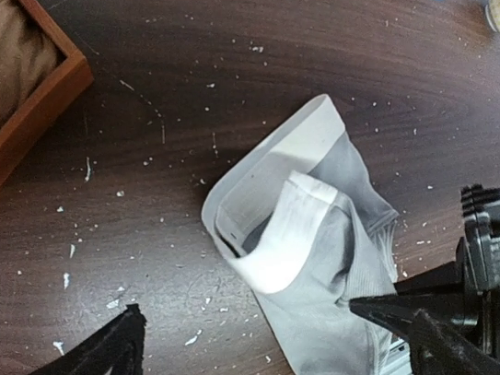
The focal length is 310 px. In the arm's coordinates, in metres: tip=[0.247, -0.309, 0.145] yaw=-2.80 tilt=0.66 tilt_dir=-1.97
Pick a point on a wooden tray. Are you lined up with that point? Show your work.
Wooden tray: at (5, 151)
Going straight down, the gripper lands at: (194, 250)
Offset right in the image: about -0.122 m
Offset up in the image: about 0.066 m
Image right, in the arm's axes = (cos(yaw), sin(yaw)) = (cos(-2.80), sin(-2.80)) = (-0.942, -0.335)
Image up, in the arm's axes = (-sin(yaw), cos(yaw)) = (0.335, -0.942)
Move = offset right * image right + offset up * image up = -0.122 * (-0.942, -0.335) + 0.066 * (0.335, -0.942) = (0.137, -0.021) m
Goal = tip + move = (0.247, -0.309) + (0.137, -0.021) = (0.384, -0.330) m
Distance to move = sqrt(0.137^2 + (-0.021)^2) = 0.139 m
Lined up (within 0.02 m)? 0.139 >= 0.02, so no
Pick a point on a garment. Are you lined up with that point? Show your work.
Garment: at (299, 237)
Going straight down, the gripper lands at: (194, 250)
Offset right in the image: about 0.052 m
Offset up in the image: about 0.015 m
Image right, in the arm's axes = (cos(yaw), sin(yaw)) = (cos(-2.80), sin(-2.80)) = (-0.942, -0.335)
Image up, in the arm's axes = (-sin(yaw), cos(yaw)) = (0.335, -0.942)
Move = offset right * image right + offset up * image up = 0.052 * (-0.942, -0.335) + 0.015 * (0.335, -0.942) = (-0.044, -0.032) m
Goal = tip + move = (0.247, -0.309) + (-0.044, -0.032) = (0.203, -0.341) m
Distance to move = sqrt((-0.044)^2 + (-0.032)^2) = 0.054 m
Lined up (within 0.02 m)? 0.054 >= 0.02, so no
